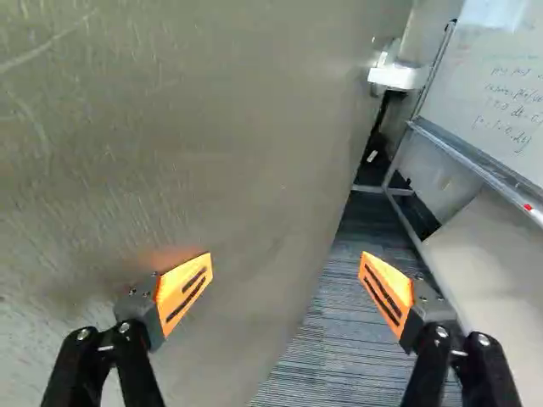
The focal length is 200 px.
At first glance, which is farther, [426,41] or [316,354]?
[426,41]

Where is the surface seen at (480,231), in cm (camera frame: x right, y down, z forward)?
(103.0, 10.9, 101.4)

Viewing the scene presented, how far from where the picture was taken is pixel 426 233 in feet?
4.805

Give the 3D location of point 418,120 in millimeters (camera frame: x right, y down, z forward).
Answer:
(955, -614, 1372)

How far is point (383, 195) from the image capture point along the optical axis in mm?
1848

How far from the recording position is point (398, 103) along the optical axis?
2242 millimetres

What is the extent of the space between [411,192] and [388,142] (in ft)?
2.950

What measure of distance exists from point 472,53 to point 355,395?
5.390 ft

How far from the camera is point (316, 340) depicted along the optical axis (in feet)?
2.946

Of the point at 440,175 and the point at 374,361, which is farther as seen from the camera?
the point at 440,175

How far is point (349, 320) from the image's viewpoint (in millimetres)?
975

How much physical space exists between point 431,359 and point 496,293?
1238mm

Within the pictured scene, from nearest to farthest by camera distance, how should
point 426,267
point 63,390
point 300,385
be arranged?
point 63,390
point 300,385
point 426,267

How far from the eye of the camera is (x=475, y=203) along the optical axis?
1078mm

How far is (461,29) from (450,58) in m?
0.141

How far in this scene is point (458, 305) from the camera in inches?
39.78

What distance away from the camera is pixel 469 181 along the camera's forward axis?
1.222 m
